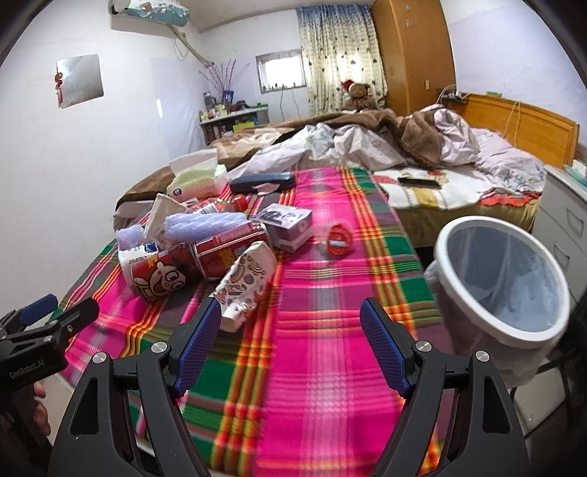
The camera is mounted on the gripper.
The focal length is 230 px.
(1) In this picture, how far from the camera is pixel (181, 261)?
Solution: approx. 0.238m
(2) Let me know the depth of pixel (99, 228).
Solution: approx. 1.116m
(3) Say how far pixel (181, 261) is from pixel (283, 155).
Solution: approx. 0.567m
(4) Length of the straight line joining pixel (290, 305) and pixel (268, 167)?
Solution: approx. 0.555m
